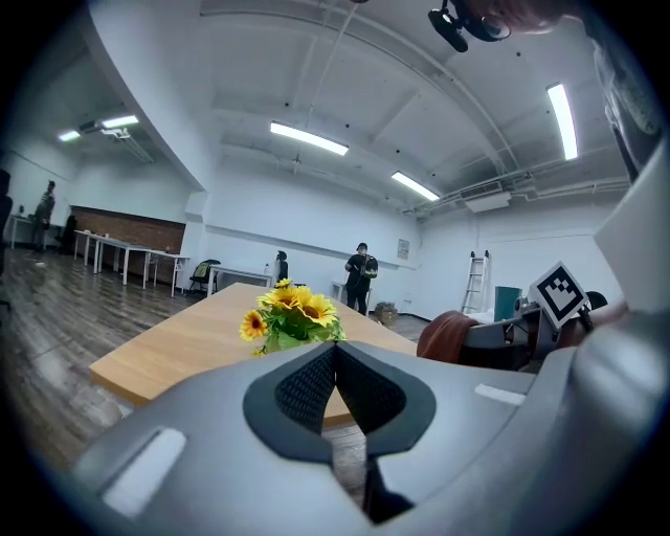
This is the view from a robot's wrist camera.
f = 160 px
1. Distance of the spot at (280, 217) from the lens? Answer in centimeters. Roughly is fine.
321
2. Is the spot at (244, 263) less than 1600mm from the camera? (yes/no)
No.
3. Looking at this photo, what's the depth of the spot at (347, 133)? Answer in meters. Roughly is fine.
2.29
